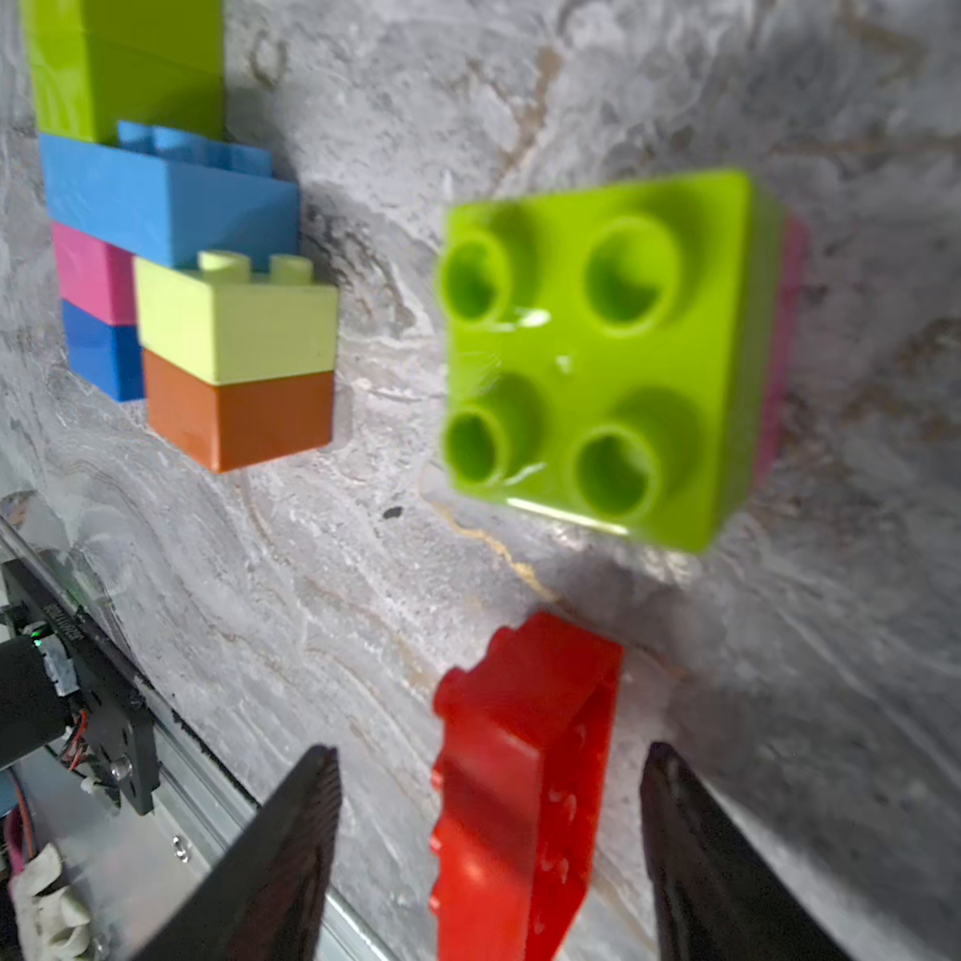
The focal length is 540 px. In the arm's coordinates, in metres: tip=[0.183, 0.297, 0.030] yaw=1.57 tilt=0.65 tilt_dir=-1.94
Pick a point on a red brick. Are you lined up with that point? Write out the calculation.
Red brick: at (529, 706)
Going straight down, the gripper lands at: (496, 777)
Offset right in the image ≈ 0.007 m
Offset up in the image ≈ 0.017 m
Image right, in the arm's axes = (cos(yaw), sin(yaw)) = (cos(1.57), sin(1.57)) = (0.001, 1.000)
Image up, in the arm's axes = (-sin(yaw), cos(yaw)) = (-1.000, 0.001)
Move = offset right × image right + offset up × image up = 0.007 × (0.001, 1.000) + 0.017 × (-1.000, 0.001) = (-0.017, 0.007) m
Goal = tip + move = (0.183, 0.297) + (-0.017, 0.007) = (0.166, 0.304) m
Distance to move = √((-0.017)² + 0.007²) = 0.018 m
Lined up (within 0.02 m)? 0.018 < 0.02, so yes
